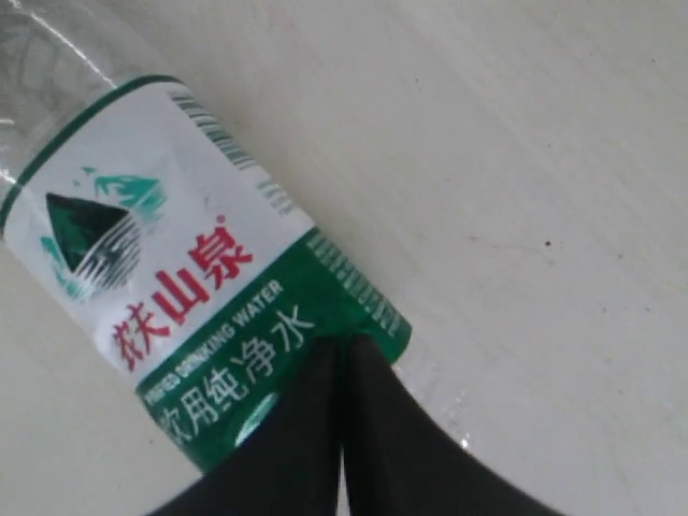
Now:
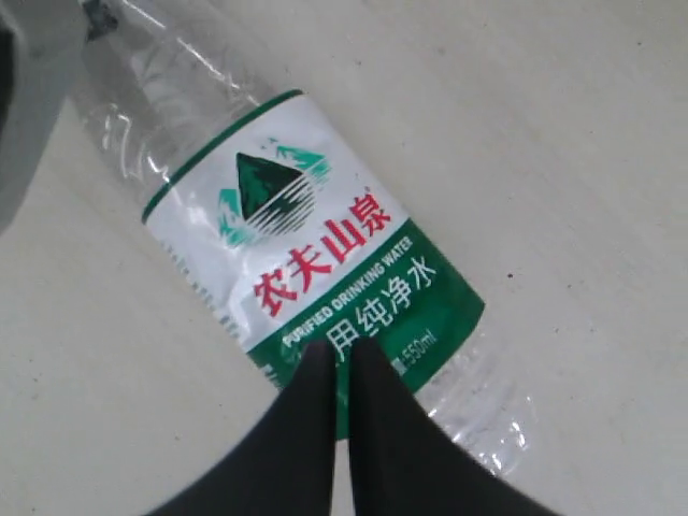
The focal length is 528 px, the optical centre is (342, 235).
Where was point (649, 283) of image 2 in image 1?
out of view
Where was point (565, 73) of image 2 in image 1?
out of view
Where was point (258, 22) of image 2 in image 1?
out of view
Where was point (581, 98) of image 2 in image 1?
out of view
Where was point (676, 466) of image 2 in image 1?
out of view
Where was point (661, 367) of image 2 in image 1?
out of view
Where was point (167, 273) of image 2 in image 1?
hidden
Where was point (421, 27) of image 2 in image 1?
out of view
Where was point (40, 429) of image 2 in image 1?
out of view
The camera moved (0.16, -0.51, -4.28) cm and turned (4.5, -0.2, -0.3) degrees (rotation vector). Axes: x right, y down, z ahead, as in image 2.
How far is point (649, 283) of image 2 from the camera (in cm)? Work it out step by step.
Match in image 1: out of view, so can't triangulate
Depth by eye ≈ 18.7 cm
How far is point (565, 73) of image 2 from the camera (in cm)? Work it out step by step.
Match in image 1: out of view, so can't triangulate
Depth by eye ≈ 18.8 cm
